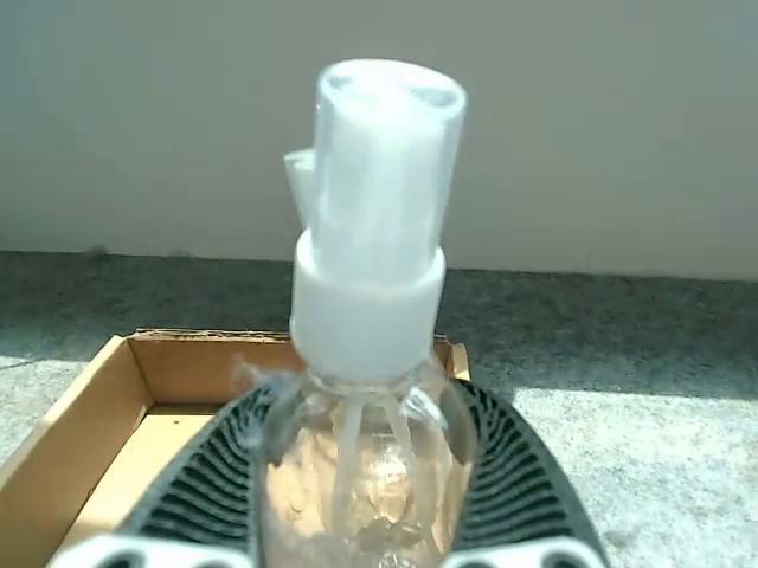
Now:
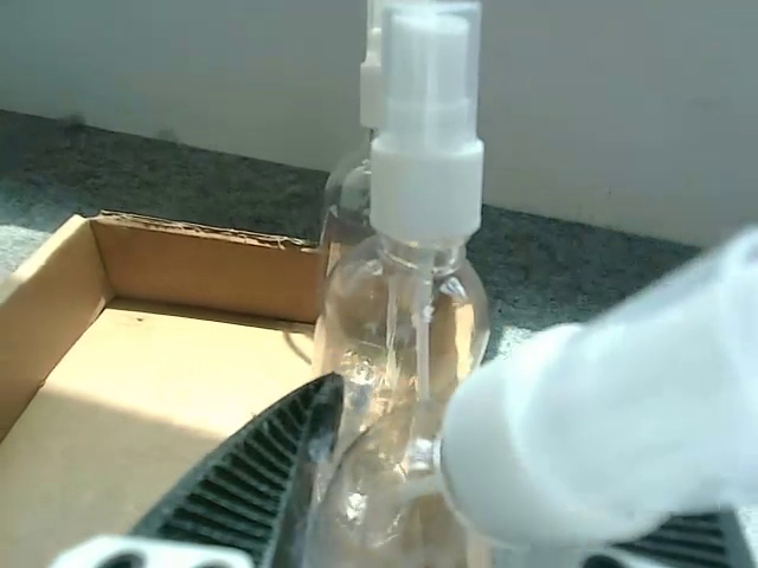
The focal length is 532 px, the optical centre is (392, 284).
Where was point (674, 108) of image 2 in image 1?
[643, 155]
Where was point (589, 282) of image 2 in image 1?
[593, 330]
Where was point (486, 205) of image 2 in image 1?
[481, 270]
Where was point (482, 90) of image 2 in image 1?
[460, 168]
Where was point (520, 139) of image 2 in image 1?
[504, 205]
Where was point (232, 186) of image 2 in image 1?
[244, 290]
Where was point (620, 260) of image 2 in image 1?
[621, 304]
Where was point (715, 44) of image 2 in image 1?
[668, 92]
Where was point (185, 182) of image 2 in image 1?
[201, 294]
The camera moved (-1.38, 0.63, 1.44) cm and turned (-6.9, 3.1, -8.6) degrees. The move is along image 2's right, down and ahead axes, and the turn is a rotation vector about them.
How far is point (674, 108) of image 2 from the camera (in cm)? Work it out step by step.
Same point in image 1: (643, 155)
Lens distortion: small
Corrected for the turn = (643, 155) rotated by (6.9, -3.1, 8.6) degrees = (637, 127)
Disparity in x = 637 - 674 = -37 px
Pixels from centre = 637 - 392 = 245 px
Depth = (focal length × move right - pixels from centre × move ahead) / disparity = (532 × (-1.38) - 245 × 1.44) / (-37) = (-734.16 - 352.8) / (-37) = -1086.96 / (-37) = 29.4 cm
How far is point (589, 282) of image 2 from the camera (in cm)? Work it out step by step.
Same point in image 1: (593, 330)
Lens distortion: small
Corrected for the turn = (593, 330) rotated by (6.9, -3.1, 8.6) degrees = (556, 292)
Disparity in x = 556 - 589 = -33 px
Pixels from centre = 556 - 392 = 164 px
Depth = (focal length × move right - pixels from centre × move ahead) / disparity = (532 × (-1.38) - 164 × 1.44) / (-33) = (-734.16 - 236.16) / (-33) = -970.32 / (-33) = 29.4 cm
